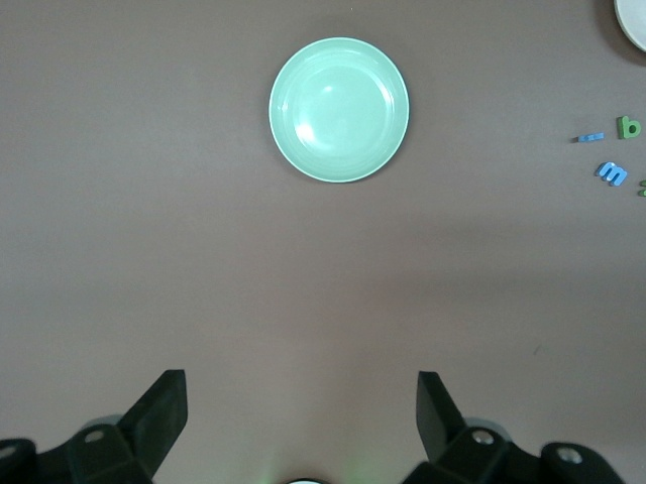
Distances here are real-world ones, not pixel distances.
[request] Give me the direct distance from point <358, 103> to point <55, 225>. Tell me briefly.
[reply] Close to 51.7 cm.
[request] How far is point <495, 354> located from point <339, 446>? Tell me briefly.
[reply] About 30.8 cm apart.
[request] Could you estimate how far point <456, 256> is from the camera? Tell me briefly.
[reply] Roughly 61.3 cm.
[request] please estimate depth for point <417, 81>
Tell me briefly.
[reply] I'd say 57.0 cm.
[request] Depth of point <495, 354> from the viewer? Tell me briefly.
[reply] The camera is 63.9 cm from point <495, 354>.
